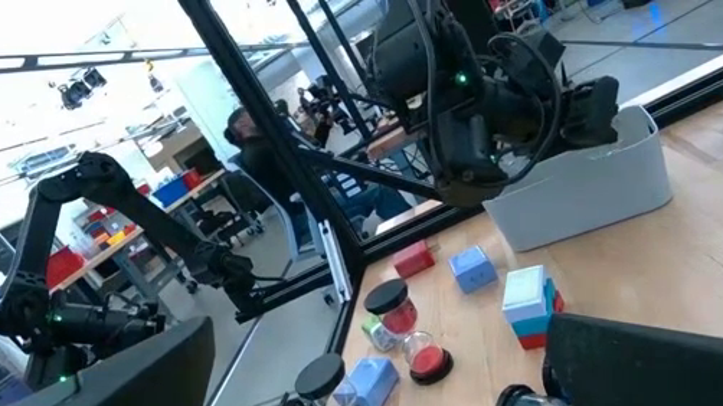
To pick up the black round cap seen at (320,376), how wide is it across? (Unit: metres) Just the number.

0.043

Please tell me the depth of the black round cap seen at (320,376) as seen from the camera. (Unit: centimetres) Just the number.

38.3

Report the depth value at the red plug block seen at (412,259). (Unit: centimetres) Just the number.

69.9

